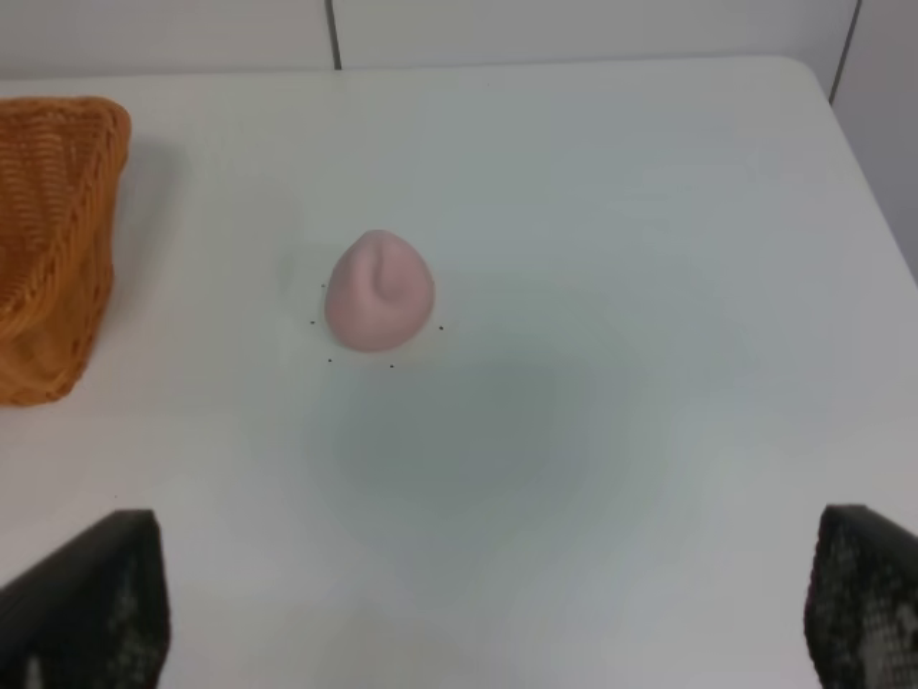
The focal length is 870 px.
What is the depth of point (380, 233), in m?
0.49
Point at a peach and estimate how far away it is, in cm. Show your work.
Location: (379, 290)
Endpoints: (335, 338), (419, 254)
Span in pixels = √((419 - 335)² + (338 - 254)²) = 119 px
Actual span ≈ 6.7 cm
Distance from the camera = focal length × actual span / span in pixels = 870 × 6.7 / 119 = 49.0 cm
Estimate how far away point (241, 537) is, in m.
0.42
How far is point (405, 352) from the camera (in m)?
0.49
